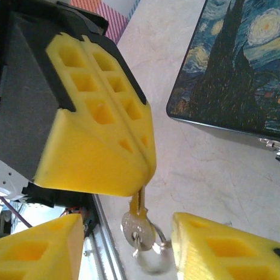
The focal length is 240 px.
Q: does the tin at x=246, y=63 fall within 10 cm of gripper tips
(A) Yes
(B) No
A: (B) No
